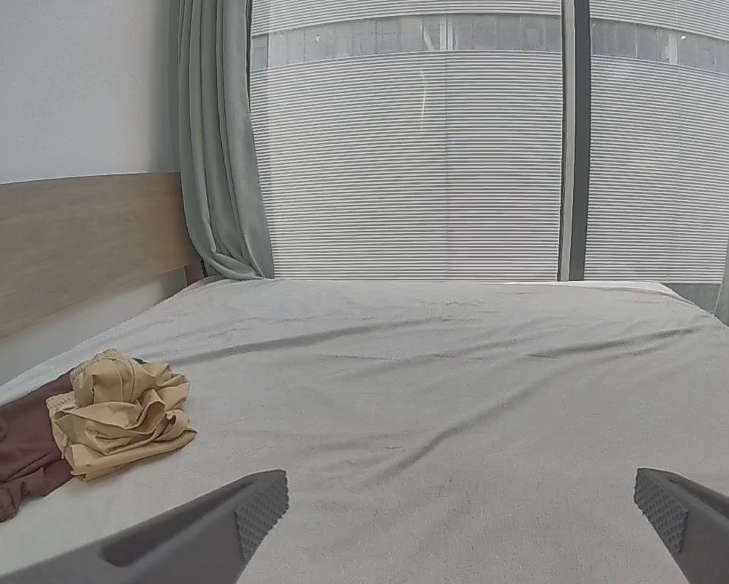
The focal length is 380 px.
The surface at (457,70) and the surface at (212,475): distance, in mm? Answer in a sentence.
Measured in 3D, the distance from the surface at (457,70) to the surface at (212,475) is 1565 millimeters.
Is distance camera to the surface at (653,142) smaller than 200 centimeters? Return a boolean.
true
